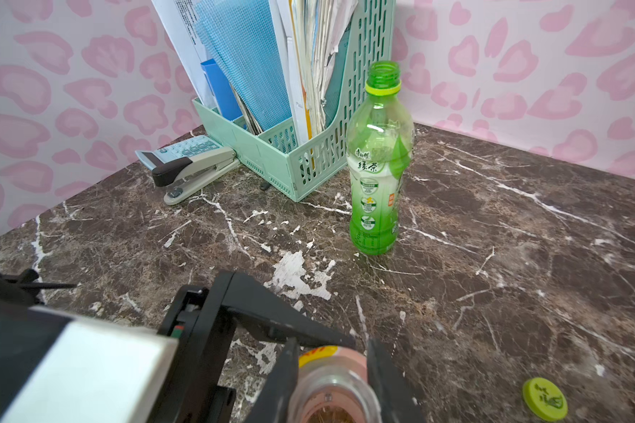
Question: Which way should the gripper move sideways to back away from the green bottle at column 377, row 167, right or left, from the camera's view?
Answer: left

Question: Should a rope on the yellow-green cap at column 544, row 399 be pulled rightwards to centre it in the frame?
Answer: no

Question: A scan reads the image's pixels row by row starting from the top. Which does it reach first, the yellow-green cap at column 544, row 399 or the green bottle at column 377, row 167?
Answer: the green bottle

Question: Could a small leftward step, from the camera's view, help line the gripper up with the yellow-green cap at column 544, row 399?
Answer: no

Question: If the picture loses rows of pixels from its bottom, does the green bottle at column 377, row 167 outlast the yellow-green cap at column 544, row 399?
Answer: yes

